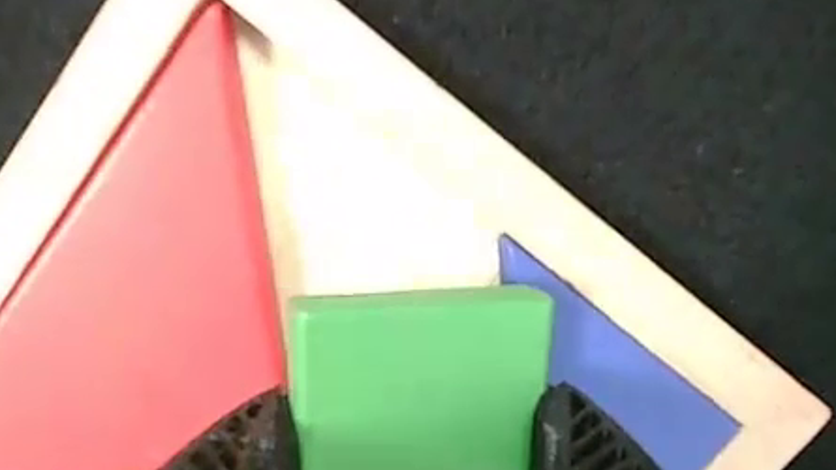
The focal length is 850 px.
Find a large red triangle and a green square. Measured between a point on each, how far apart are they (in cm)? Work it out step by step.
Large red triangle: pixel (136, 329), depth ≈ 13.6 cm
Green square: pixel (419, 386), depth ≈ 12.3 cm
Offset in the image plane ≈ 4.5 cm
Depth offset = 13.6 − 12.3 = 1.3 cm
Straight-line distance = √(offset in the image plane² + depth offset²) = √(4.5² + 1.3²) = 4.7 cm
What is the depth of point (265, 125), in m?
0.132
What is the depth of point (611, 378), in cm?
13.7
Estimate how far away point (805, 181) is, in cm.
13.3
